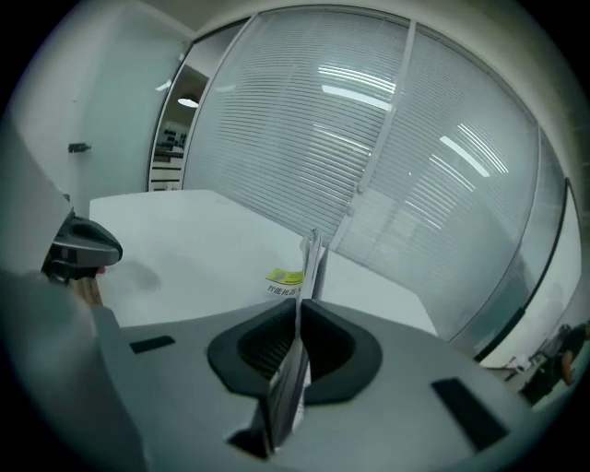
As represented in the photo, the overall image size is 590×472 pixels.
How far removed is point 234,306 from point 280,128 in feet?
2.31

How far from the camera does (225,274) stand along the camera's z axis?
0.882 feet

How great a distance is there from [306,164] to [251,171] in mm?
284

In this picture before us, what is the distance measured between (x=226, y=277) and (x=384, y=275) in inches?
24.70

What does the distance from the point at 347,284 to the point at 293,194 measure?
1.397ft

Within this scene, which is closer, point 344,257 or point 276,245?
point 276,245

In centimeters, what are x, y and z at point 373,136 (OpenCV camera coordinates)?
(30.4, -37.7, 45.0)

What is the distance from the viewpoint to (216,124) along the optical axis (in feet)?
2.12

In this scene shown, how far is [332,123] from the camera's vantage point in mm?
488

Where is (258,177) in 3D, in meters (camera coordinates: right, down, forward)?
(-0.191, -0.264, 0.643)

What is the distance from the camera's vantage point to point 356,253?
575 mm

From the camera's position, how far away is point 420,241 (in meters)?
0.48

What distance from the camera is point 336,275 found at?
418mm

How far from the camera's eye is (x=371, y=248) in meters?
0.55

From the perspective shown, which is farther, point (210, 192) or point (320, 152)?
point (210, 192)

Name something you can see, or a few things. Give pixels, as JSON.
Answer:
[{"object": "thin sheets", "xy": [293, 369]}]

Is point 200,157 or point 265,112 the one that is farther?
point 200,157

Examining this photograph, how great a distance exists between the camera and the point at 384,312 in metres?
0.32
